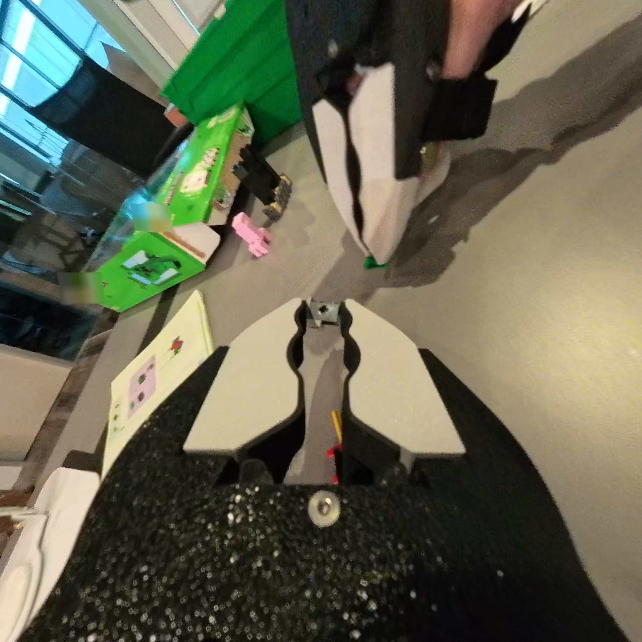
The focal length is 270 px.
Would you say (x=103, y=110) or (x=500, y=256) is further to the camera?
(x=103, y=110)

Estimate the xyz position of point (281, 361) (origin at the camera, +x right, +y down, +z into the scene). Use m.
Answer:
(-0.013, 0.013, 0.089)

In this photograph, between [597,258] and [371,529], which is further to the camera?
[597,258]

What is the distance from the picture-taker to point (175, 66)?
9.964 feet

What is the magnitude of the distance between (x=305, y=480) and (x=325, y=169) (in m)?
0.184

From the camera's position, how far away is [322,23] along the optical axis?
0.383 ft

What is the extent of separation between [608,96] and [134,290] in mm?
513

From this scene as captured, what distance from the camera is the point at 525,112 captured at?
0.172 metres

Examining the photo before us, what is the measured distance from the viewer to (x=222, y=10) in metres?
2.786

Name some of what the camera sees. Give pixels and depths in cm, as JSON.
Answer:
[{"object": "green bin", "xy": [239, 59], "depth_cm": 32.2}, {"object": "open instruction booklet", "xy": [155, 365], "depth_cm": 31.2}, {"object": "grey table", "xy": [520, 278], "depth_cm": 13.2}, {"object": "dark Lego build", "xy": [270, 187], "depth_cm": 30.4}]

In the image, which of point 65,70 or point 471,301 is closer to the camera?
point 471,301

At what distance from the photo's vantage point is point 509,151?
0.166 m

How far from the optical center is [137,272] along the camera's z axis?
36.2 cm

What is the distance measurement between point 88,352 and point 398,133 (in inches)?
147.19

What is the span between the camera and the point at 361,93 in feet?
0.385

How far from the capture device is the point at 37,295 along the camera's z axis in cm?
285.7

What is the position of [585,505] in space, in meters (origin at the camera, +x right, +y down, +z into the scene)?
(0.089, 0.062, 0.090)
